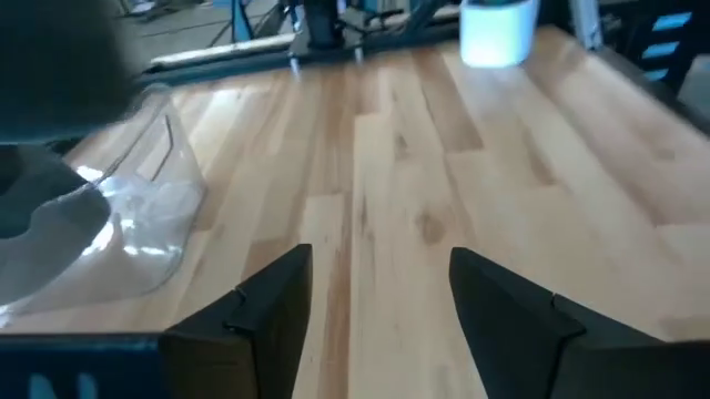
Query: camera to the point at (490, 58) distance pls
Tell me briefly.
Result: 0.498 metres.
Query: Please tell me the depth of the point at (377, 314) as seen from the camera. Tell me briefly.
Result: That's 0.247 metres.
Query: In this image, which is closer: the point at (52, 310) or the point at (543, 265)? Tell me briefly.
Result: Going with the point at (543, 265).
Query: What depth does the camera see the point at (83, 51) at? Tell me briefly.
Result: It's 0.171 metres away.
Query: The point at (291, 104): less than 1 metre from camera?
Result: Yes.
